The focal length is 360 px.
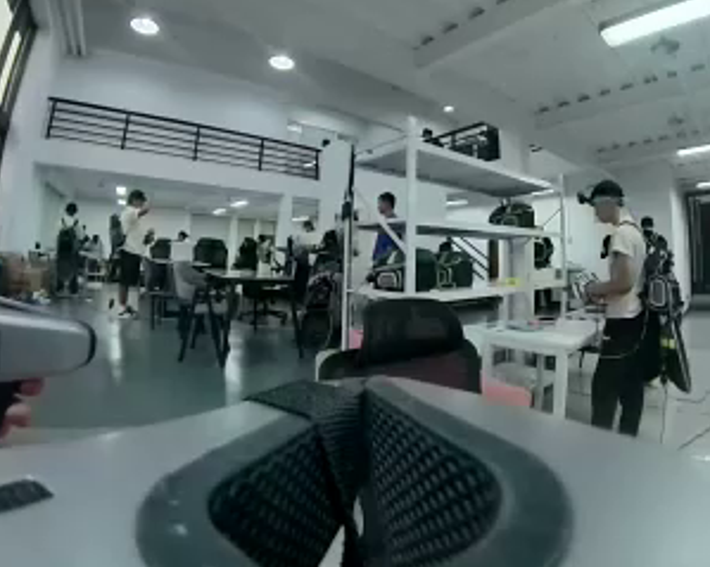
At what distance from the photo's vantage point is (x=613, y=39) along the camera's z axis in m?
1.501

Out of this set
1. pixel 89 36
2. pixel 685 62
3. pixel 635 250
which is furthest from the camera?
pixel 89 36

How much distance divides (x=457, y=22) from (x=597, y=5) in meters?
0.997

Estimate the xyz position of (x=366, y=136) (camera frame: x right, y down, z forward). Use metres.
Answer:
(0.277, -3.459, 7.973)

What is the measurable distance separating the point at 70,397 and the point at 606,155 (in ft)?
20.397

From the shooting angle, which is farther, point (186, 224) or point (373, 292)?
point (186, 224)

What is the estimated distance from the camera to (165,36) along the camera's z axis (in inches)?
208.32

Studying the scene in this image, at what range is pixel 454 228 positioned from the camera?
6.952ft

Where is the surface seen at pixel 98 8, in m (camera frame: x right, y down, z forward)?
(-4.582, -4.514, 4.289)

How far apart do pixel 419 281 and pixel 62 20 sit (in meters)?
7.546

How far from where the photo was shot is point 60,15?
4115mm

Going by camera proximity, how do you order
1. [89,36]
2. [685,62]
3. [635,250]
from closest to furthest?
[635,250]
[685,62]
[89,36]

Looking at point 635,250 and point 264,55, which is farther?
point 264,55

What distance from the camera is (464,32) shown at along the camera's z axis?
204.4 centimetres

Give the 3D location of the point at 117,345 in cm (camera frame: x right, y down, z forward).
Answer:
(-227.5, 67.3, 318.8)

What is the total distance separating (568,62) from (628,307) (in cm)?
215.1

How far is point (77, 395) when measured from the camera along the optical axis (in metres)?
2.084

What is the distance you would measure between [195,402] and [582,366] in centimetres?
385.6

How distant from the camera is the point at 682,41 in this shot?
5.755ft

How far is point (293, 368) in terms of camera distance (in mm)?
3028

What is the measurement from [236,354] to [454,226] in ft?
7.689

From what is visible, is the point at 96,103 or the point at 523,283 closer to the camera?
the point at 523,283

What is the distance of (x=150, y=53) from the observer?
577.4cm
